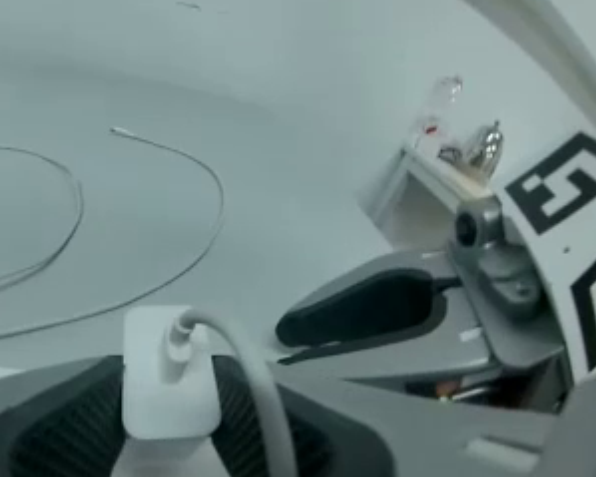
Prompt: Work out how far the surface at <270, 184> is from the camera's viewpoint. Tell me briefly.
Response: Maybe 440 millimetres.

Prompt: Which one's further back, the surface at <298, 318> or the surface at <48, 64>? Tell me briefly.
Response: I think the surface at <48, 64>.

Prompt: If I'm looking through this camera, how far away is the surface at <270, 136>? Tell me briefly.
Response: That's 641 millimetres.

